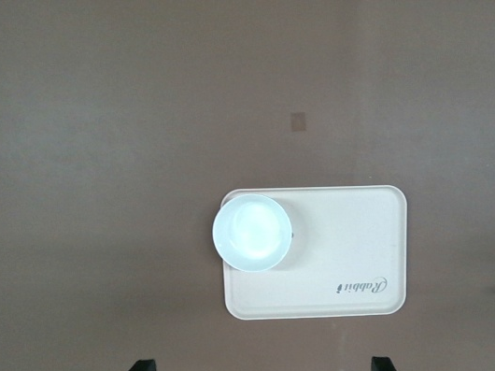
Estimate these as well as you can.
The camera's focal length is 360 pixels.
> How broad is the bowl (metres)?
0.12
> How far from the camera would you say the bowl is (metres)?
0.58
